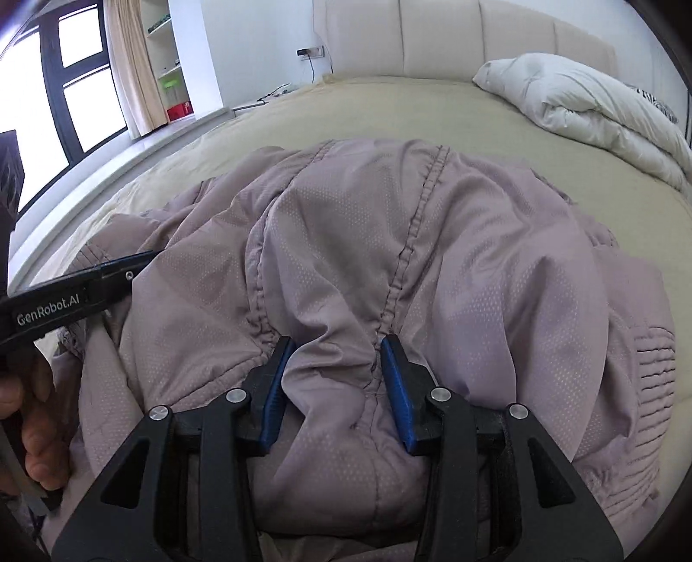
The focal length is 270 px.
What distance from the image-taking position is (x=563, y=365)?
0.069 meters

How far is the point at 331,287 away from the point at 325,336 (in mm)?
21

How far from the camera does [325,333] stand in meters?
0.101

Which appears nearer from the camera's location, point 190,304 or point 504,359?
point 504,359

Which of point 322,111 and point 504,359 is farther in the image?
point 322,111

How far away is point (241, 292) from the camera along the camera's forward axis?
128mm

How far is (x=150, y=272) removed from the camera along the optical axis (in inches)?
4.76

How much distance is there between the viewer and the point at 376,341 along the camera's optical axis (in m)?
0.114

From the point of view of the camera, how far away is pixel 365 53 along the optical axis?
1077 mm

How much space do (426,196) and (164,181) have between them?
454 millimetres

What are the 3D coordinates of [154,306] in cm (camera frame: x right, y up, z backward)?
(-9.3, -1.3, -11.2)

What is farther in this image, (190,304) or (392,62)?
(392,62)

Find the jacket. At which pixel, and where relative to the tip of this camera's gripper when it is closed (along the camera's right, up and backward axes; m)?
(389,242), offset (0.022, 0.054, 0.008)

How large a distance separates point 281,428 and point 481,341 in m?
0.077

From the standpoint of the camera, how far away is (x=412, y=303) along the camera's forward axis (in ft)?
0.388

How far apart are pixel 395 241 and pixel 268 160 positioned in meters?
0.136

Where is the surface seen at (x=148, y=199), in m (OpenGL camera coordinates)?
(-0.304, 0.130, -0.337)

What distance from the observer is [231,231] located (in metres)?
0.143

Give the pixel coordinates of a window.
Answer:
(65, 87)
